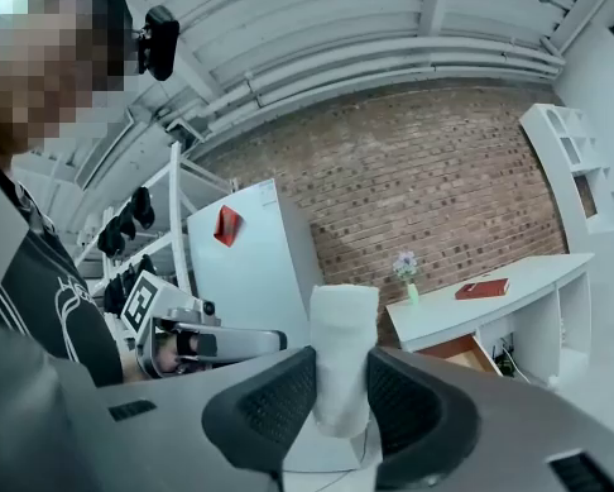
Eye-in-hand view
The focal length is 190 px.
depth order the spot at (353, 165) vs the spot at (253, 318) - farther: the spot at (353, 165)
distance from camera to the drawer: 0.64 m
